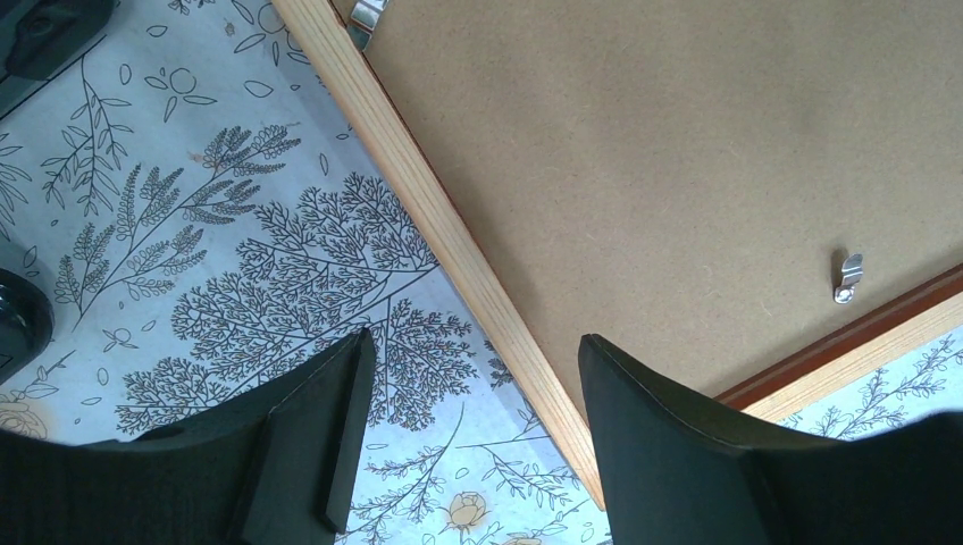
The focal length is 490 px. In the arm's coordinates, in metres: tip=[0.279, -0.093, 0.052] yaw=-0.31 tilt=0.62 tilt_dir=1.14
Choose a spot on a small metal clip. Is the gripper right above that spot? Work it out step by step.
Small metal clip: at (851, 271)
Spot straight below the gripper: (471, 309)
Gap right in the picture ~ 0.150 m
Gap up in the picture ~ 0.010 m
Picture right, in the arm's axes = (cos(yaw), sin(yaw)) = (cos(-0.31), sin(-0.31)) = (0.952, -0.305)
Picture up, in the arm's axes = (-sin(yaw), cos(yaw)) = (0.305, 0.952)
Move = gap right * picture right + gap up * picture up = 0.150 * (0.952, -0.305) + 0.010 * (0.305, 0.952) = (0.146, -0.036) m
New position = tip + move = (0.279, -0.093) + (0.146, -0.036) = (0.425, -0.129) m
Distance to move = sqrt(0.146**2 + (-0.036)**2) = 0.150 m
Lined up (within 0.02 m)? 0.150 >= 0.02, so no
